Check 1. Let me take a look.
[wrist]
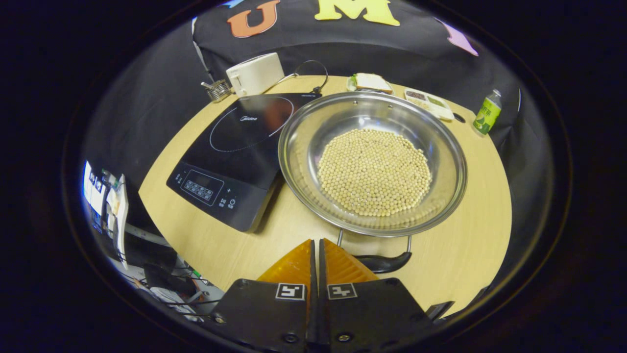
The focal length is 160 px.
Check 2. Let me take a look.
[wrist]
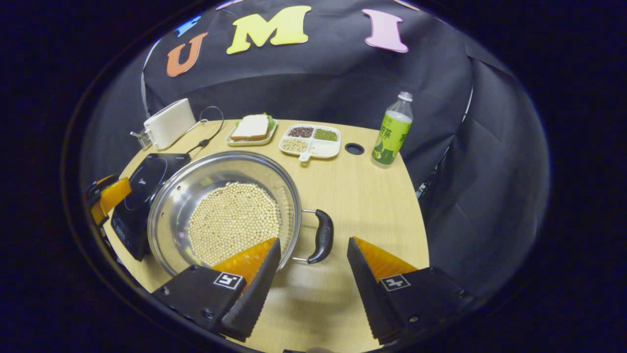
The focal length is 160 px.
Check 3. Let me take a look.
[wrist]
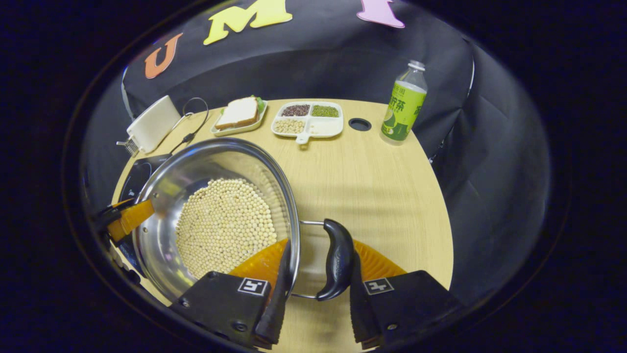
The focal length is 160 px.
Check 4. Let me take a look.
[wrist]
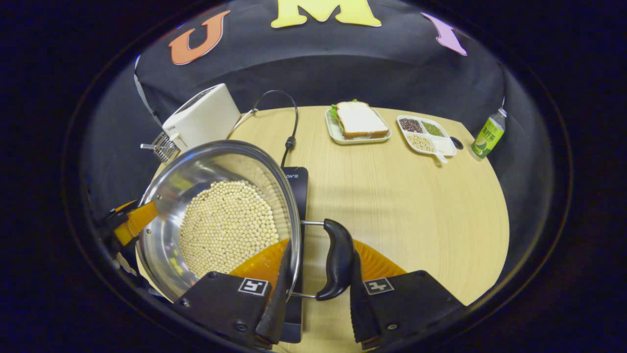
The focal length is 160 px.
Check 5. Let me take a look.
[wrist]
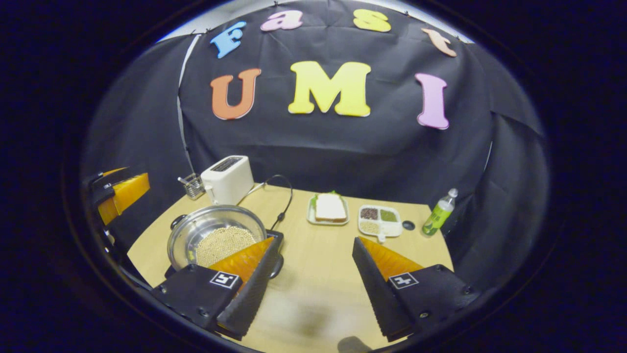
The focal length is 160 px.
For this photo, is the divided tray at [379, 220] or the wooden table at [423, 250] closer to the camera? wooden table
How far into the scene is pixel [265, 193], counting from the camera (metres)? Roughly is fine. 0.67
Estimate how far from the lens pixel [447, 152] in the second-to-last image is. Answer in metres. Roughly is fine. 0.29
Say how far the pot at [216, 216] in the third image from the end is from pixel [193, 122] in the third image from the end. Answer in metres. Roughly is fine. 0.48
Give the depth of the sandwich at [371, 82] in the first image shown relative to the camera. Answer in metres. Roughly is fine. 0.38
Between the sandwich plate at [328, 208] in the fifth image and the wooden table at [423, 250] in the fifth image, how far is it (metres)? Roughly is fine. 0.39
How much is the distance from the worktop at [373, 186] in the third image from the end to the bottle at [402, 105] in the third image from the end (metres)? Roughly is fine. 0.18
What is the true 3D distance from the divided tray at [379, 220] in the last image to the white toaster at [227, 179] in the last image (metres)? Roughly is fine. 0.57
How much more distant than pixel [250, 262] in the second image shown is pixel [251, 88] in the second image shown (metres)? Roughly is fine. 0.43
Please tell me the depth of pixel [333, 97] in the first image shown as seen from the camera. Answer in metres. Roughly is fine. 0.26
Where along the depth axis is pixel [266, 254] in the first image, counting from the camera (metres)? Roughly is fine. 0.19
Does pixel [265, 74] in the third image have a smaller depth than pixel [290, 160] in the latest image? yes
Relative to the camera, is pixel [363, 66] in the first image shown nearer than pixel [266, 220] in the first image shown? no
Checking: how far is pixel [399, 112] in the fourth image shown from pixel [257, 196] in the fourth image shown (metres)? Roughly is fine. 0.49
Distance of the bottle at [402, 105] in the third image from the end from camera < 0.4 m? yes
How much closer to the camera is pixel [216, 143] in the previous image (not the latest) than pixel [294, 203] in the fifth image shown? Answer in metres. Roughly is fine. 0.44
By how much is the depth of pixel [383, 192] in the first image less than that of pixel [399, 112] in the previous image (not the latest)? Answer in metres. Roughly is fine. 0.20
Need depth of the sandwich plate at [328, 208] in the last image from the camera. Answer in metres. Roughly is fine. 0.55
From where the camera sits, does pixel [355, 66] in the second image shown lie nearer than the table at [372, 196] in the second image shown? no
